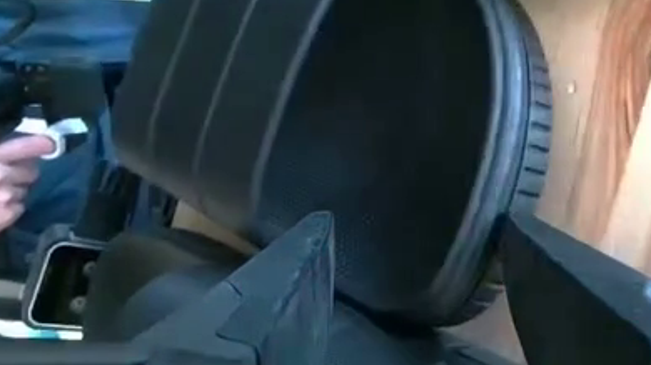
Tell me the distance from the viewpoint to the strap seen at <329, 107>. A rough figure will do. Answer: 14 cm
Depth ordering question: point <196, 319> in front of point <361, 334> relative to the camera? Answer: yes
Need the closer of point <309, 267> and point <197, 2> to the camera. Answer: point <309, 267>
So how far away from us is point <516, 175> in this picture? A rough figure will do. Answer: 11 cm
camera to point <558, 305> distance pls
A rough figure will do. Answer: 8 cm
